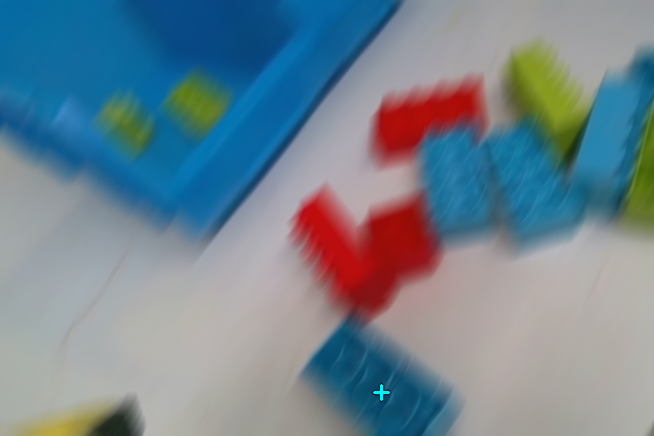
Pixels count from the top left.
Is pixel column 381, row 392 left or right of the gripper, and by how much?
Looks like 0.2cm left.
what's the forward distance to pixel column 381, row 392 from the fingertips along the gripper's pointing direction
Around 9.8cm to go.
